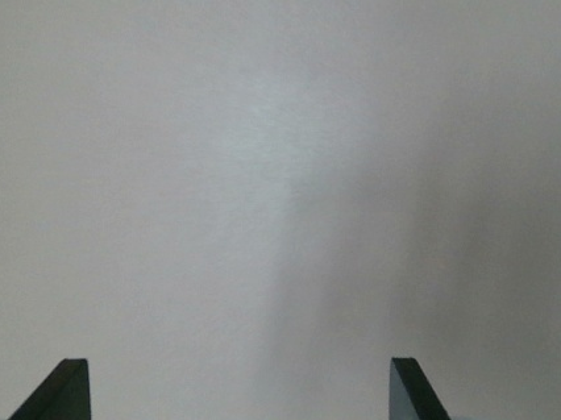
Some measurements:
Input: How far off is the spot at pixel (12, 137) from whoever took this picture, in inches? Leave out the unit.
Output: 13.4
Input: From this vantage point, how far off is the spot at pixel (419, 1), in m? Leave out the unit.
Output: 0.303
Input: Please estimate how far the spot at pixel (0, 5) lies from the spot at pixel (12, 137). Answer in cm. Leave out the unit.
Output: 9.1
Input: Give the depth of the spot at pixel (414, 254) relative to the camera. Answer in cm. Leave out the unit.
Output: 31.6
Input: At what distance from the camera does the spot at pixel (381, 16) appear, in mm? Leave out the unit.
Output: 306
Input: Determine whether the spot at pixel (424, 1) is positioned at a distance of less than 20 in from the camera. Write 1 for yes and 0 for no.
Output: 1
